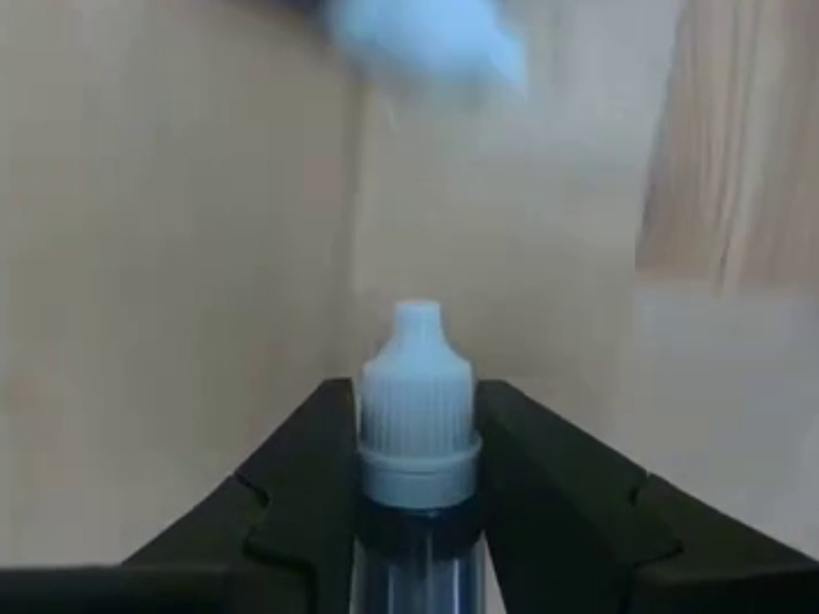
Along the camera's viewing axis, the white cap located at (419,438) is 0.094 m out.
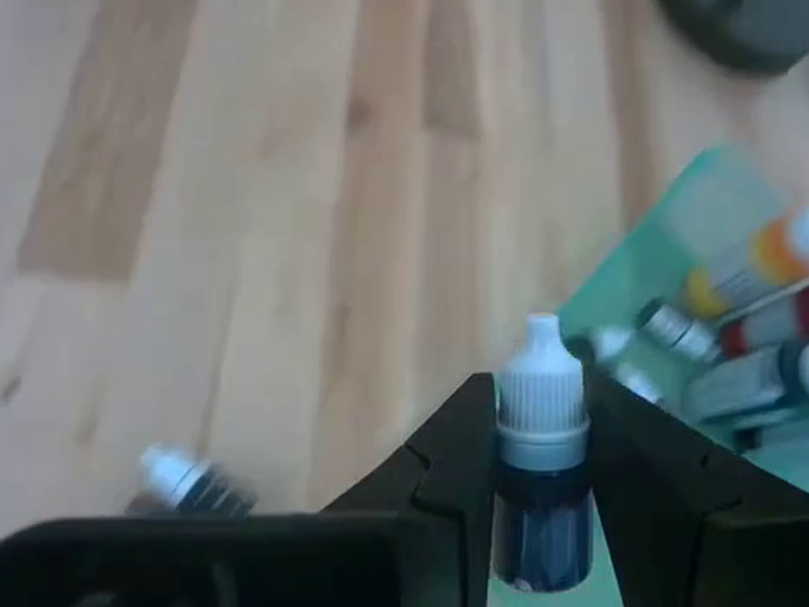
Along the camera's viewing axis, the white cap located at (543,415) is 0.094 m out.
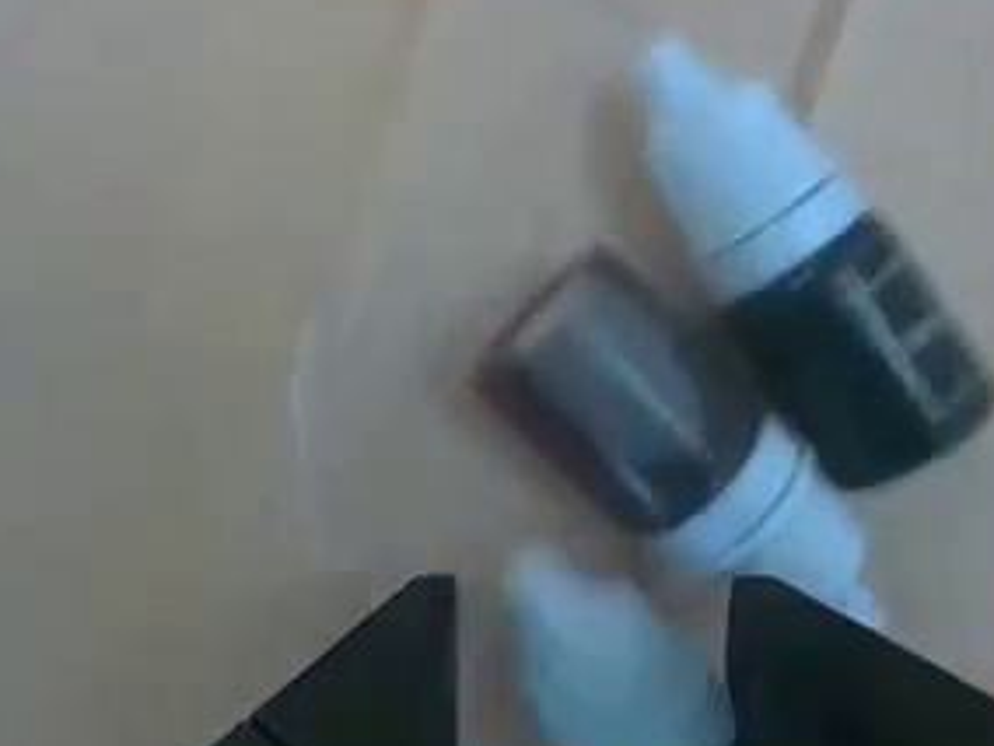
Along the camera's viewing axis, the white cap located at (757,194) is 0.110 m out.
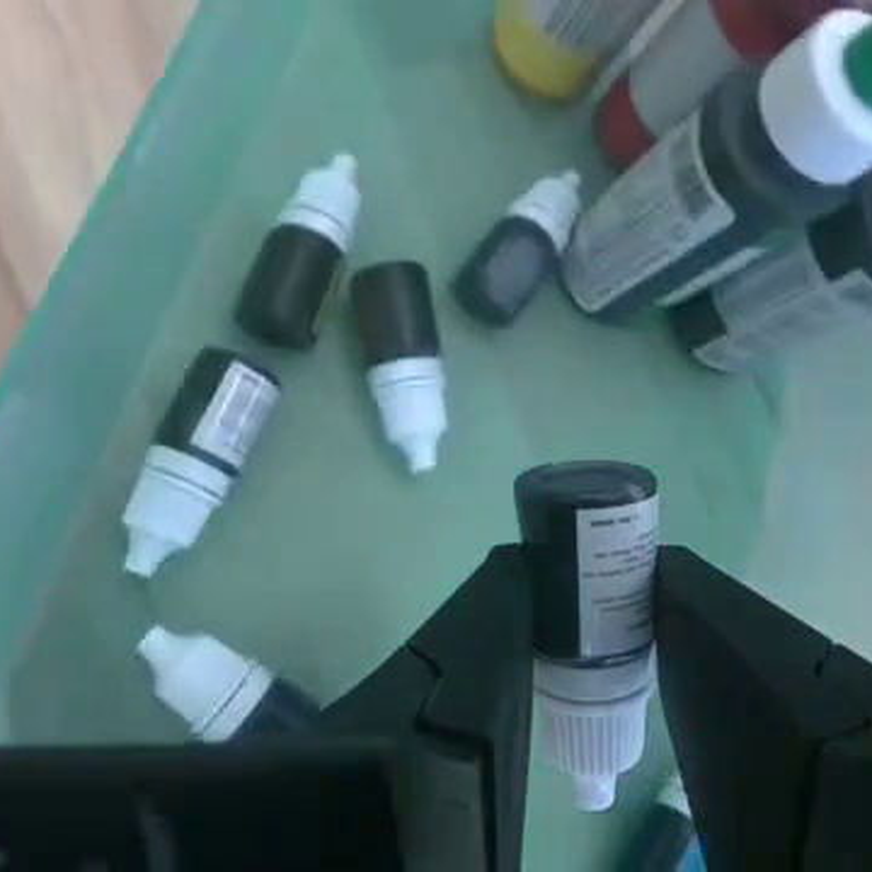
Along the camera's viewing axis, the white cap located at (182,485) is 0.159 m out.
